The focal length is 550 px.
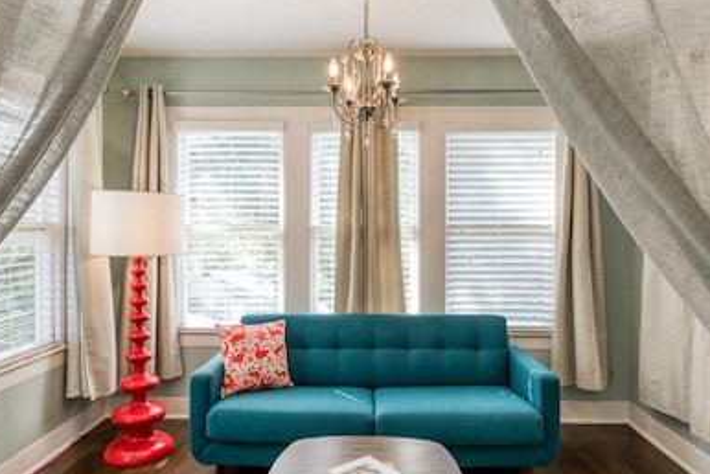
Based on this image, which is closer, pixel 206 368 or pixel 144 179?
pixel 206 368

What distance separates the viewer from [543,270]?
3.78 m

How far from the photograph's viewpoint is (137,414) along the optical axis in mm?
3107

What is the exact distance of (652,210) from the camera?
91 cm

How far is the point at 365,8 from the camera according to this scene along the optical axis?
9.59 ft

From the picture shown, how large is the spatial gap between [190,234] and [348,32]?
1.74 m

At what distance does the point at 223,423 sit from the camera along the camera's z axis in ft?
8.98

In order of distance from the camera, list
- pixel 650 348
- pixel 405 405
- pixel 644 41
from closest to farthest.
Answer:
pixel 644 41 < pixel 405 405 < pixel 650 348

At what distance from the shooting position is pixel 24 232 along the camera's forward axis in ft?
9.77

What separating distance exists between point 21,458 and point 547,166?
360cm

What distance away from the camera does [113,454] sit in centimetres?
305

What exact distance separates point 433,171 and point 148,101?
6.56ft

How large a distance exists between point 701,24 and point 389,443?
1897 mm

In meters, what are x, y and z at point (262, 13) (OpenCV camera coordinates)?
(-0.53, -1.29, 3.13)

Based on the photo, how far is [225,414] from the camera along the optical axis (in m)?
2.75

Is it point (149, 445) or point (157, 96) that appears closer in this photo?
point (149, 445)

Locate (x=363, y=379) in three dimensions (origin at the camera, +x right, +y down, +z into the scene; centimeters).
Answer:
(5, 85, 327)

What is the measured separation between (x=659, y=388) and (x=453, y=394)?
1.26 meters

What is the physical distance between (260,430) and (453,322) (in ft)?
4.33

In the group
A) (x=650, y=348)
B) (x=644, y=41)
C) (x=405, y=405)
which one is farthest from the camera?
(x=650, y=348)

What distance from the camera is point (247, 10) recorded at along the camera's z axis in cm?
308

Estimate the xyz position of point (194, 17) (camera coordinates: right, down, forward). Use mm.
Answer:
(-942, -1288, 3188)

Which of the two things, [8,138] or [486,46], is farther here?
[486,46]
